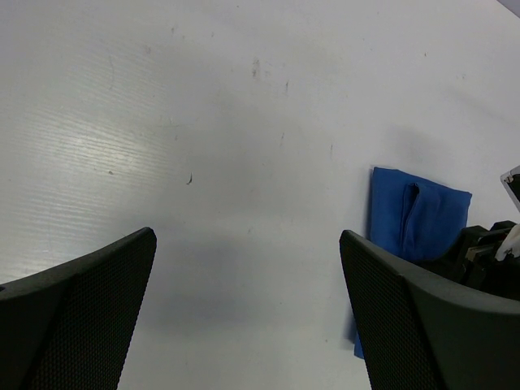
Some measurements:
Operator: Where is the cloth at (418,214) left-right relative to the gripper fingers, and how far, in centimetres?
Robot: right: 18.9cm
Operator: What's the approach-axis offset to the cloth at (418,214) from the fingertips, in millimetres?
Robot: 139mm
